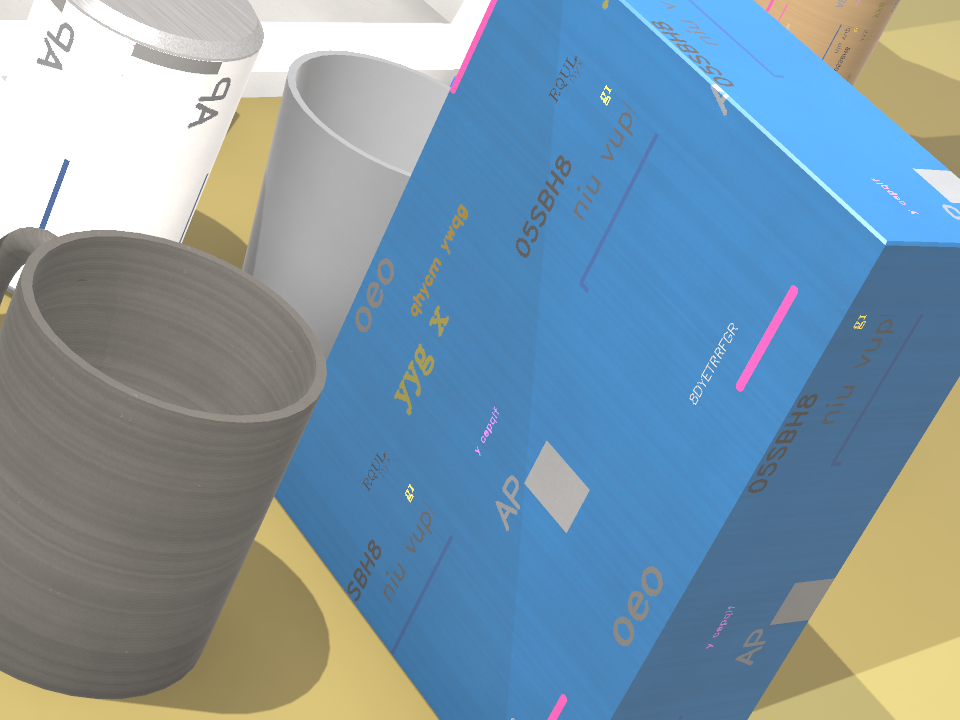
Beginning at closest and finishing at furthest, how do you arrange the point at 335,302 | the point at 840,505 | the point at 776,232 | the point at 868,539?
the point at 776,232 < the point at 840,505 < the point at 335,302 < the point at 868,539

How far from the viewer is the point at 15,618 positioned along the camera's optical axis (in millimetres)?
622

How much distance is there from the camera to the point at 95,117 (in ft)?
2.451

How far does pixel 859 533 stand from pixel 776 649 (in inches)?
1.70

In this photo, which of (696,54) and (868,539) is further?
(868,539)

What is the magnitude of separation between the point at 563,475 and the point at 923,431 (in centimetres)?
9.9

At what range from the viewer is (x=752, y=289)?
59.4cm

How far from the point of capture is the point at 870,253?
1.854 feet

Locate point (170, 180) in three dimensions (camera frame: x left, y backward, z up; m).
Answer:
(0.101, -0.768, 0.059)

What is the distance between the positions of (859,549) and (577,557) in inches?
10.35

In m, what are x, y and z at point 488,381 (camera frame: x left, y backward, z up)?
(-0.002, -0.671, -0.006)

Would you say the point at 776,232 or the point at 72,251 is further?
the point at 72,251

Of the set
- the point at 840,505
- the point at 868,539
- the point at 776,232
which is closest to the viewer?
the point at 776,232

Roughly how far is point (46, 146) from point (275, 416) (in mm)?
194

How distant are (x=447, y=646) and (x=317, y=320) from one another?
173 millimetres

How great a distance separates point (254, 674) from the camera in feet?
2.207

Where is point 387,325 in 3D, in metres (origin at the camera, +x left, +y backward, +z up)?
(0.028, -0.705, 0.010)

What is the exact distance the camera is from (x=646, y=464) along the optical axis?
2.045 feet

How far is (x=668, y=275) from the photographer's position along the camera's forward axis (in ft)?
2.021

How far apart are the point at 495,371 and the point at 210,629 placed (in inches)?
4.27

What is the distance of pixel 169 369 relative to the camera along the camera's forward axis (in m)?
0.675

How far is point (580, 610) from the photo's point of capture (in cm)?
64.3
